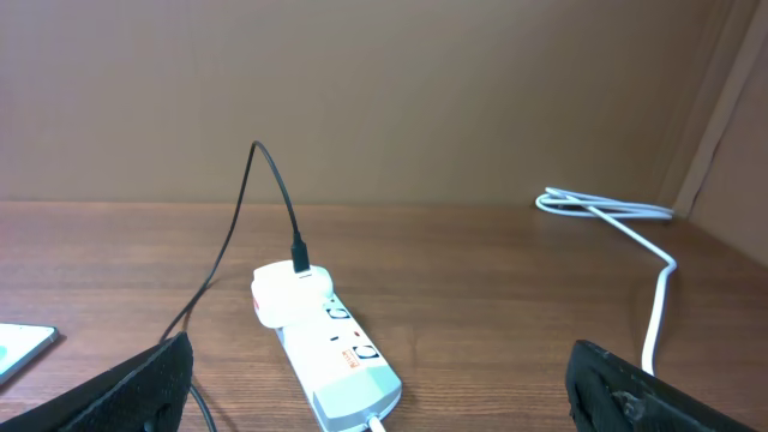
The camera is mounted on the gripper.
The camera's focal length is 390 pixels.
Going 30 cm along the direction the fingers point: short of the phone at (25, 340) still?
no

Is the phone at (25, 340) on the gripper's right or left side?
left

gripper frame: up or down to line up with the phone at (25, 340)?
down

